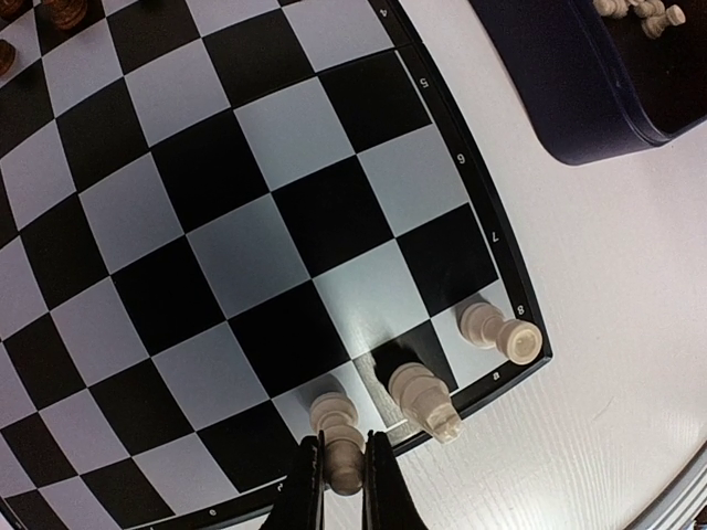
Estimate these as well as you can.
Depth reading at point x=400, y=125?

Around 12.6 cm.

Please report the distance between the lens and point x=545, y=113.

Around 14.1 cm.

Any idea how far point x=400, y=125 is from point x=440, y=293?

Around 6.1 cm.

